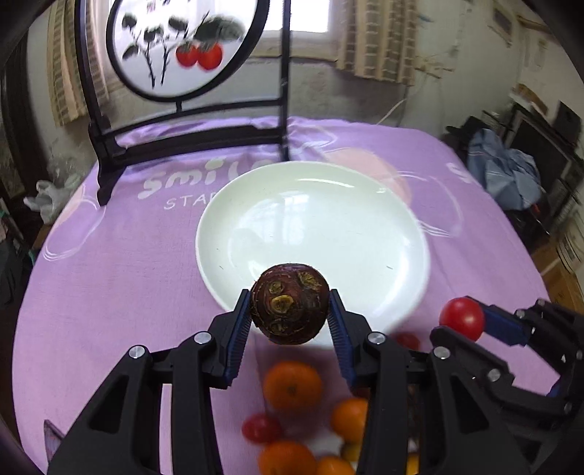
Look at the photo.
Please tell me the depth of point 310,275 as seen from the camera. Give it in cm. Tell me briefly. Roughly 11.5 centimetres from the viewpoint.
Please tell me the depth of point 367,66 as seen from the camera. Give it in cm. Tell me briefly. Roughly 56.4 centimetres from the viewpoint.
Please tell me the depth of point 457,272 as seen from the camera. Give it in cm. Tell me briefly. Roughly 23.4 centimetres from the viewpoint.
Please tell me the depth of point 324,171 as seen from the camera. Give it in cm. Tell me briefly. Roughly 31.2 centimetres from the viewpoint.
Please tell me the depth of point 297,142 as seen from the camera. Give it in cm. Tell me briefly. Roughly 40.6 centimetres from the viewpoint.
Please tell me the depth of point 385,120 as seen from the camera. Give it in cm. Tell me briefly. Roughly 91.6 centimetres from the viewpoint.
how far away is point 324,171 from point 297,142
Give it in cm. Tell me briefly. The distance is about 13.4 centimetres.
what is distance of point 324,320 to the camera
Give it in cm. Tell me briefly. About 10.6 centimetres.
